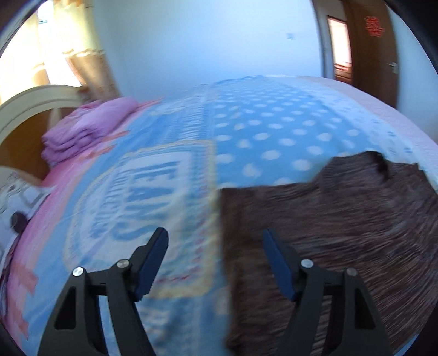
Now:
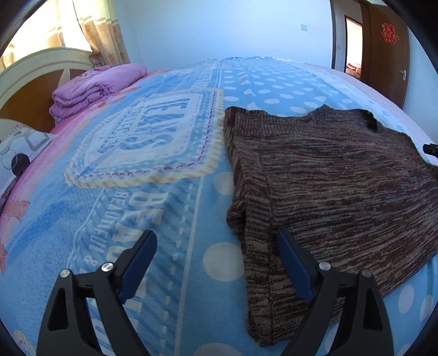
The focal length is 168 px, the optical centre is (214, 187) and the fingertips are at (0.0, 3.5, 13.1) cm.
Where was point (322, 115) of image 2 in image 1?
[330, 173]
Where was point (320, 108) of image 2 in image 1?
[328, 165]
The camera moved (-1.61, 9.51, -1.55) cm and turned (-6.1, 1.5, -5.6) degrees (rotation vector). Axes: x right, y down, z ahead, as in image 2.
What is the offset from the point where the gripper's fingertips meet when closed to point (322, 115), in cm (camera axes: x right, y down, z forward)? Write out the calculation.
In image 1: (330, 173)
Lens distortion: too large to triangulate
Depth by eye ~ 21.3 cm
Right of the camera ~ 17.7 cm
Down from the camera ~ -11.6 cm
Offset = (right, down, depth) - fingertips = (17.7, -11.6, 21.3) - (0.0, 3.5, 13.1) = (17.7, -15.1, 8.2) cm
Between the fingers? no
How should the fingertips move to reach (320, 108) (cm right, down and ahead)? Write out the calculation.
In image 1: (328, 165)
Lens distortion: too large to triangulate
Depth by eye ~ 21.4 cm
Right of the camera ~ 17.7 cm
Down from the camera ~ -12.9 cm
Offset = (right, down, depth) - fingertips = (17.7, -12.9, 21.4) - (0.0, 3.5, 13.1) = (17.7, -16.4, 8.3) cm
Between the fingers? no
